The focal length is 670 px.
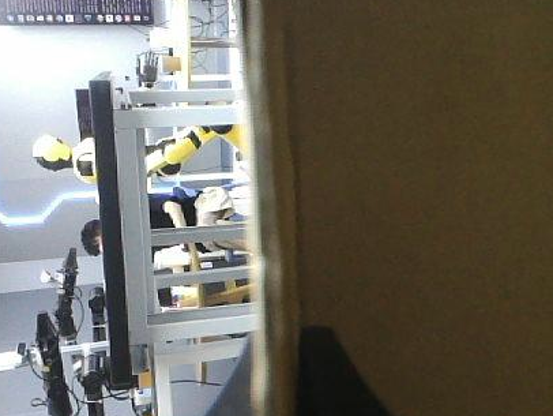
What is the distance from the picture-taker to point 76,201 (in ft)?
16.999

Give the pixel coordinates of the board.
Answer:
[510,111]

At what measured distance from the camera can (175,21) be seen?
4.366 metres

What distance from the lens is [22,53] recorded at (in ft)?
15.938

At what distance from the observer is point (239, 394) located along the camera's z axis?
0.093 metres

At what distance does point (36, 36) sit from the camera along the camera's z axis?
190.75 inches

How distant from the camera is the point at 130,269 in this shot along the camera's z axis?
1.336 meters

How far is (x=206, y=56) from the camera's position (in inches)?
180.10

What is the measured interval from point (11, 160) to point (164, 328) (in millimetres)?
4038

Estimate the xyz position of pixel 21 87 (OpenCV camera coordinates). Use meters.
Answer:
(-1.844, -0.869, 4.916)

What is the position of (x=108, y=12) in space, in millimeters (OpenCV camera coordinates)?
(-1208, -1403, 4866)

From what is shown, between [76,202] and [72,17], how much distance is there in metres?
1.367

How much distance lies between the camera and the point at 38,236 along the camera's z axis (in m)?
5.212
